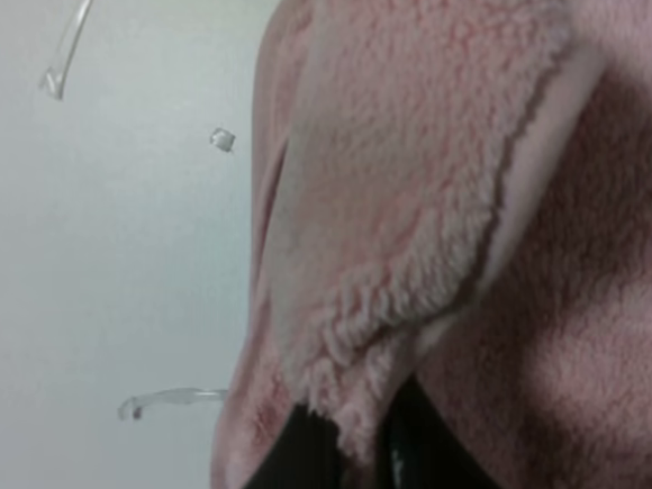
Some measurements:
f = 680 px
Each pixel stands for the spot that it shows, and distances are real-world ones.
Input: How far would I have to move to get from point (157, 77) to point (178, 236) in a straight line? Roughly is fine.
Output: 5 cm
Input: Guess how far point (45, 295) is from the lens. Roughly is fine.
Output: 22 cm
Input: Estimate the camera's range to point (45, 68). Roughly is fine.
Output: 22 cm
